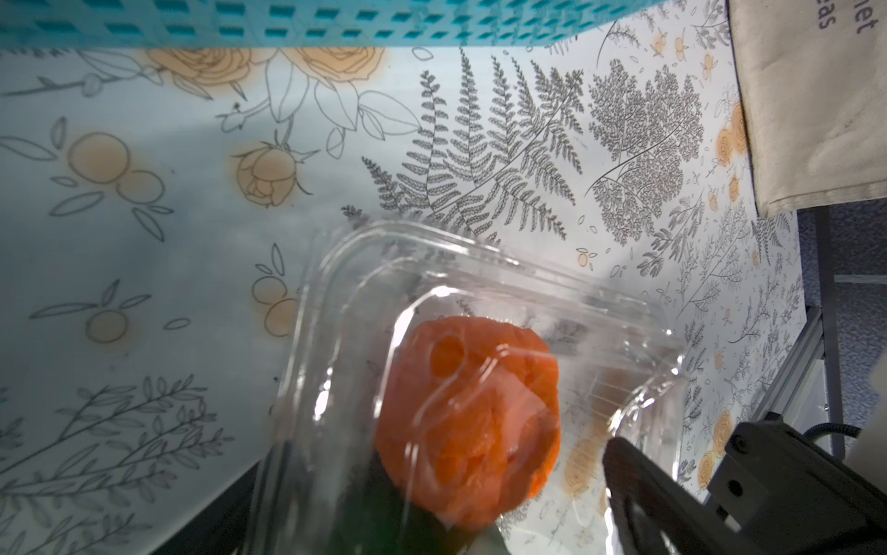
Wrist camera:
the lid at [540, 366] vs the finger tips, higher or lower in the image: higher
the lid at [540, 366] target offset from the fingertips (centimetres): 3.0 to the right, 1.7 up, 1.6 forward
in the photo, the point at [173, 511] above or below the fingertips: below
